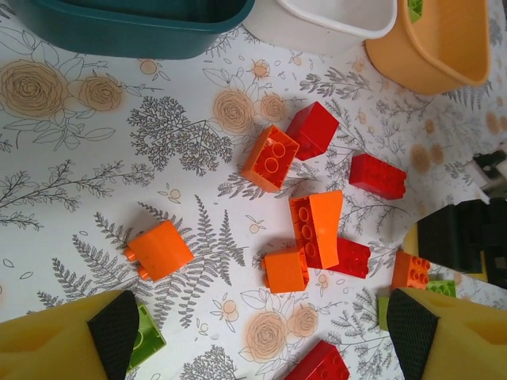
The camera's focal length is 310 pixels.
### Suppose the image is mirrored top-to-bottom; is the small red lego located at (372,174) then positioned higher in it than the green square brick located at (444,286)?
A) yes
B) no
B

### If this photo were placed immediately to the right of another photo, would the dark teal bowl located at (157,29) be closer to the join than to this photo's outer edge?
A) no
B) yes
B

### Which direction in the camera image, right or left, would you advise sending the gripper so it ends up farther from the green square brick located at (444,286)?
A) left
B) right
A

